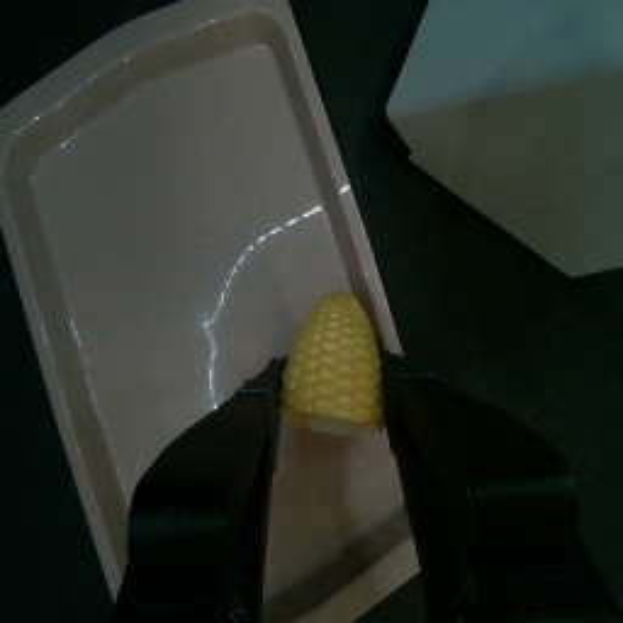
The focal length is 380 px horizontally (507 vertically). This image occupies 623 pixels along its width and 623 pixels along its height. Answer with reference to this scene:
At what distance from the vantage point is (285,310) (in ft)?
0.624

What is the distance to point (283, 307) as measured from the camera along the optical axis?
0.190m
